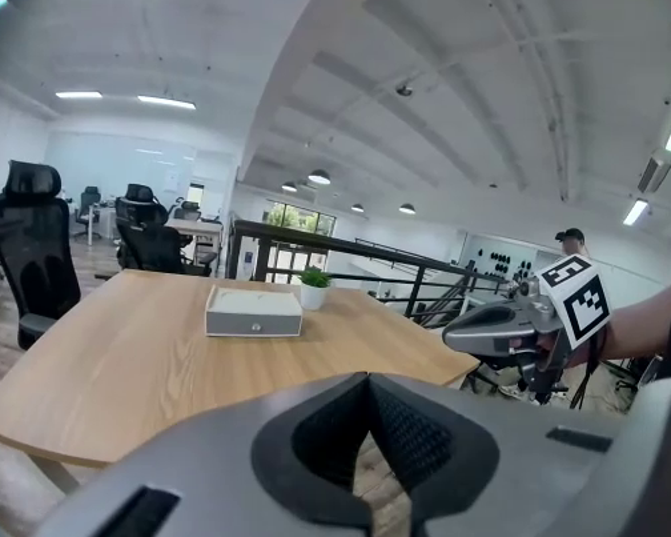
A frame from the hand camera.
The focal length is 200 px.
I want to know how far the point at (253,123) is from the camera. Measure in metres. No need to be exact.
2.3

Camera distance of the point at pixel (252,312)? Measure in metres. No need to be exact.
0.5

How much farther into the scene does the point at (211,200) lie than the point at (268,237)? Measure in metres. No need to be exact.
3.6

What's the range from the camera to the point at (446,229)? Measure in metres. No need to be exact.
6.4

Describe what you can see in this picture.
Your gripper jaws face a wooden table holding a small drawer-like box and a potted plant, in an open office with black chairs, a dark railing and another hand-held device at the right.

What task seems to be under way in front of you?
Probably handling the box on the table with two hand-held grippers

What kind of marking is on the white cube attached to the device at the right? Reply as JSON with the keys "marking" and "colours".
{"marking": "square fiducial tag patterns", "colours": ["black", "white"]}

